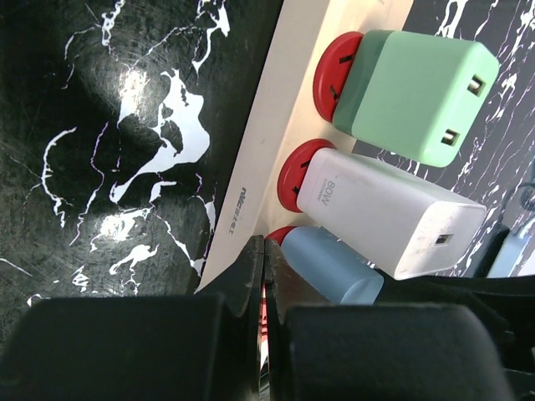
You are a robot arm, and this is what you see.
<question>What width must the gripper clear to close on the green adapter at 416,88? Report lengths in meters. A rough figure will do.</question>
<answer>roughly 0.05 meters</answer>
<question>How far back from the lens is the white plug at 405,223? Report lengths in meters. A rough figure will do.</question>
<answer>roughly 0.11 meters</answer>
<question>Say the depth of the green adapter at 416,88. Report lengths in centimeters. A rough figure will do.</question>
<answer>roughly 11 centimeters</answer>
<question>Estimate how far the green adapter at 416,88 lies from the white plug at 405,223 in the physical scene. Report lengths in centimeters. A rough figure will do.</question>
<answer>roughly 5 centimeters</answer>
